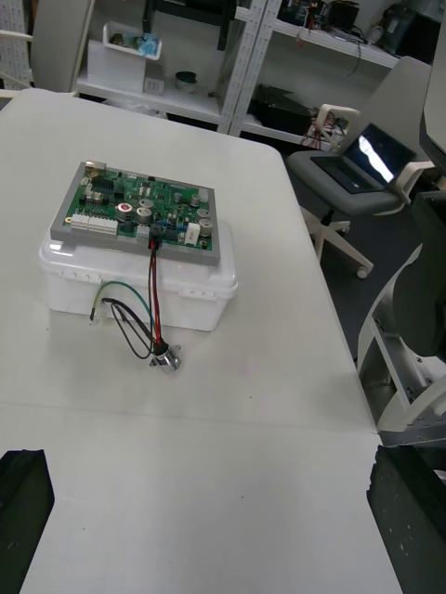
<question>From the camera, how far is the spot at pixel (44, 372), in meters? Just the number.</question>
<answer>0.444</answer>
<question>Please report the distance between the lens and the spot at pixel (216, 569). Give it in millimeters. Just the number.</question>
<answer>351</answer>
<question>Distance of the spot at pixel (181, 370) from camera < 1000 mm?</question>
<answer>Yes</answer>
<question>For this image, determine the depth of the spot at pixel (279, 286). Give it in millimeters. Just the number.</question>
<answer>684</answer>
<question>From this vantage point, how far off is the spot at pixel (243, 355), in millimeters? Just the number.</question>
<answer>546</answer>
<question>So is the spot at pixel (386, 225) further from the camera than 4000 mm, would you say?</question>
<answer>No</answer>
